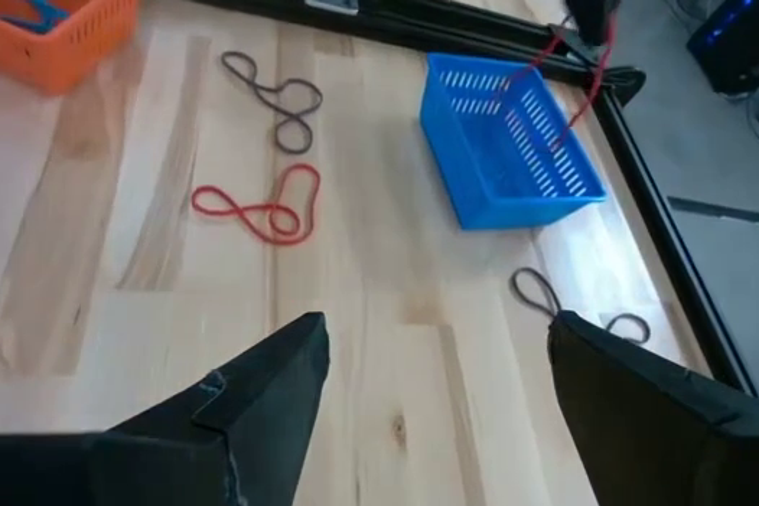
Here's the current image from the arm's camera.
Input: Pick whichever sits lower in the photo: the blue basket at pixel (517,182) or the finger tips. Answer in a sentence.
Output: In the photo, the finger tips appear lower than the blue basket at pixel (517,182).
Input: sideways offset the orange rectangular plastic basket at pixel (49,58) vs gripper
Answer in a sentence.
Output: The left/right gap between the gripper fingers and the orange rectangular plastic basket at pixel (49,58) measures 225 millimetres to the left.
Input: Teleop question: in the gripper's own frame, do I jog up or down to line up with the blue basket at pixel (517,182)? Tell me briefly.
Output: It's down in the gripper's frame.
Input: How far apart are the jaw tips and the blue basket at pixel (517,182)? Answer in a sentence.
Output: From the end effector fingertips to the blue basket at pixel (517,182) it is 343 millimetres.
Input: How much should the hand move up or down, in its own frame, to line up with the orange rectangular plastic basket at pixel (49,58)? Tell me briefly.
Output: Shift 69 millimetres up.
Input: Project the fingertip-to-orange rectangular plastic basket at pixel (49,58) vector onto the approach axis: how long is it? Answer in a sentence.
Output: The gripper's remaining advance to be level with the orange rectangular plastic basket at pixel (49,58) is 211 millimetres.
